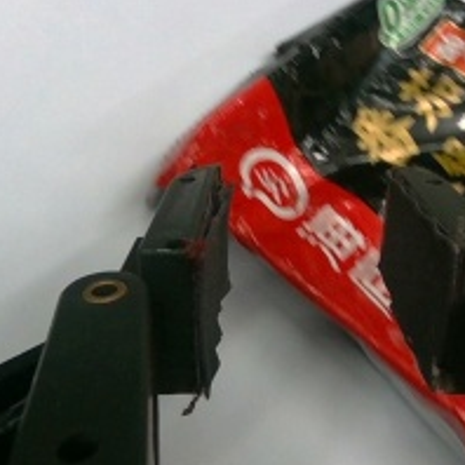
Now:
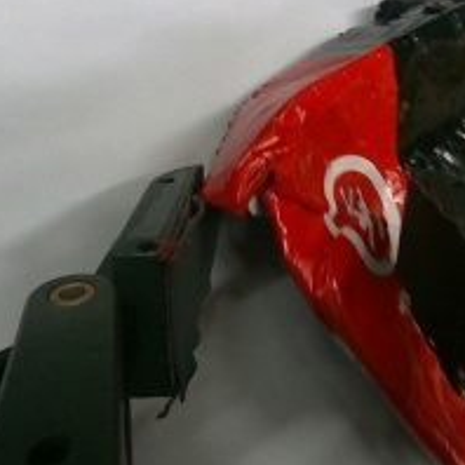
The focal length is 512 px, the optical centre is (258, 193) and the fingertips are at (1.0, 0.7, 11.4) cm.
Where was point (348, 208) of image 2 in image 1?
[261, 180]
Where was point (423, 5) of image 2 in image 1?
[298, 43]
